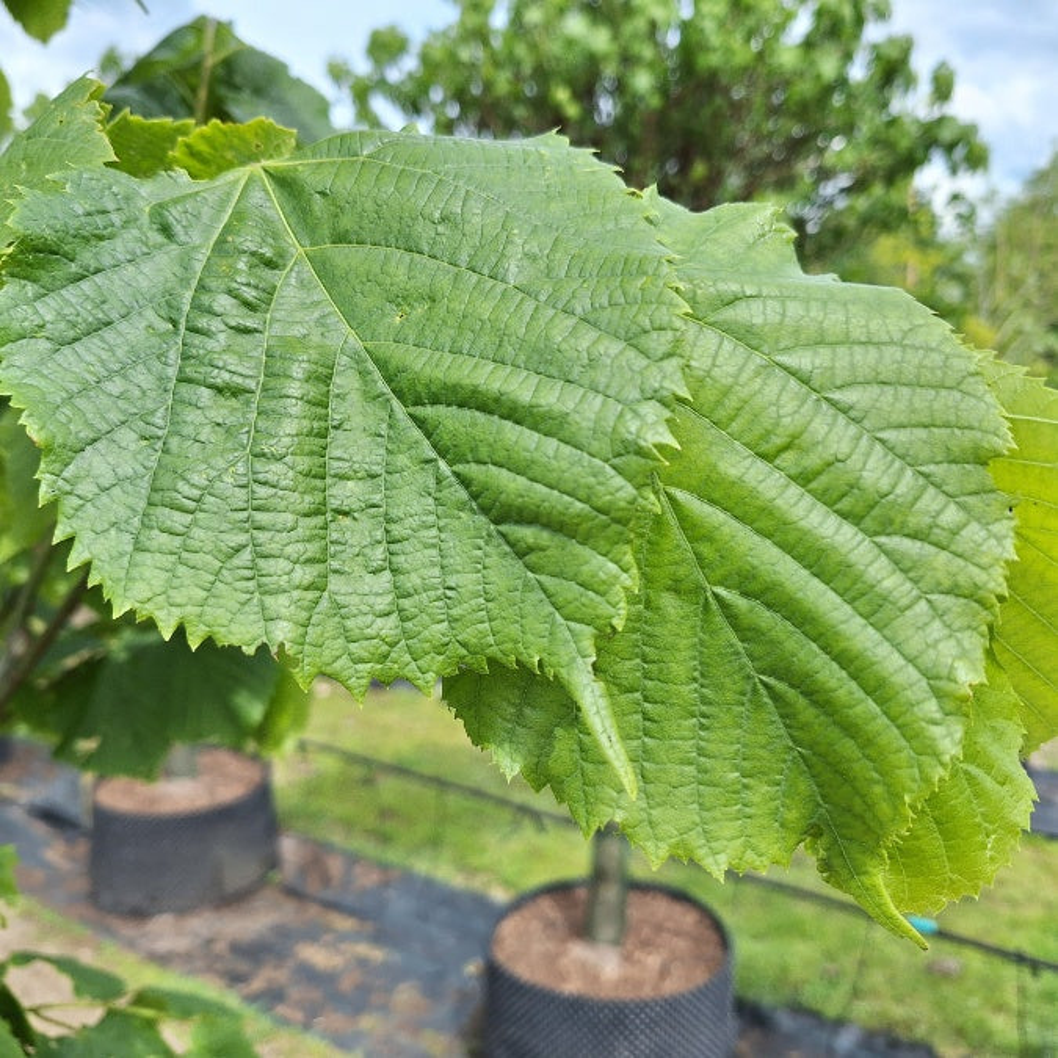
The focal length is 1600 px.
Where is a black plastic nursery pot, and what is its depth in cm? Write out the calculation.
Location: (182, 851)
Opposite edges: (90, 872), (278, 829)
Size in the image = sqrt((278 - 90)^2 + (872 - 829)^2) = 193 px
Physical size ≈ 46.7 cm
Distance = focal length * physical size / size in the image = 1600 * 46.7 / 193 = 387.2 cm
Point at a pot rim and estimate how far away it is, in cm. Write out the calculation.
Location: (612, 1000)
Opposite edges: (489, 941), (734, 950)
Size in the image = sqrt((734 - 489)^2 + (950 - 941)^2) = 245 px
Physical size ≈ 49.6 cm
Distance = focal length * physical size / size in the image = 1600 * 49.6 / 245 = 323.9 cm
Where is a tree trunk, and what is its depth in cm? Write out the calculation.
Location: (607, 886)
Opposite edges: (604, 942), (610, 823)
Size in the image = sqrt((610 - 604)^2 + (942 - 823)^2) = 119 px
Physical size ≈ 24.4 cm
Distance = focal length * physical size / size in the image = 1600 * 24.4 / 119 = 328.1 cm
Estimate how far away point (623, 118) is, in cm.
425.9
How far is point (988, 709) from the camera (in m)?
1.476
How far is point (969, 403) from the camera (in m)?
1.457
